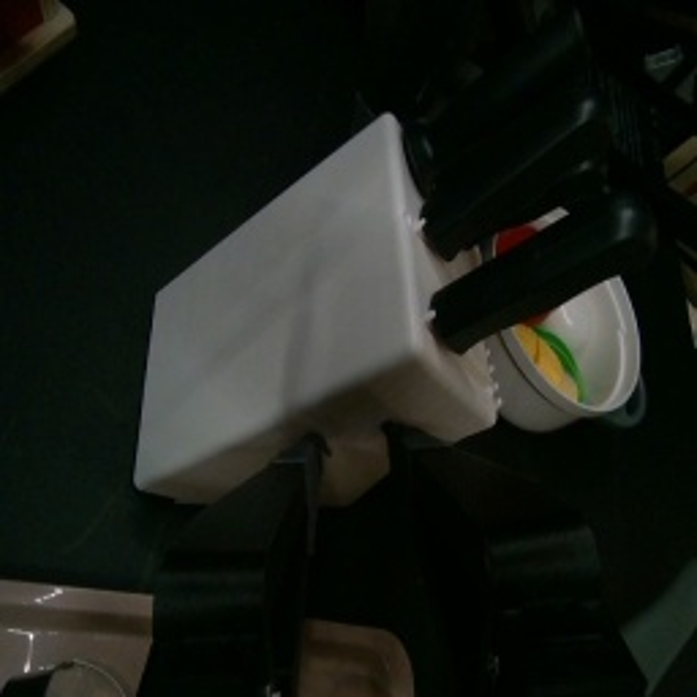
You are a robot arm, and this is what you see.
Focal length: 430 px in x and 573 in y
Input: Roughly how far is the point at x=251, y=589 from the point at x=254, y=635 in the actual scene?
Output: Just about 0.6 centimetres.
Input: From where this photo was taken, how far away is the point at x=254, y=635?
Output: About 6.9 centimetres from the camera.
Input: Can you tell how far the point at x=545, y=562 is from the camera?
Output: Looks like 7.1 centimetres.
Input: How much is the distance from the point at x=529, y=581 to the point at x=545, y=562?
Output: Straight line: 0.4 centimetres.
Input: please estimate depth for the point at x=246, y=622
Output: Maybe 6.9 centimetres.
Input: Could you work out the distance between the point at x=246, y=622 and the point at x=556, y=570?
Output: They're about 5.2 centimetres apart.
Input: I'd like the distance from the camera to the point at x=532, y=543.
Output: Roughly 7.2 centimetres from the viewpoint.
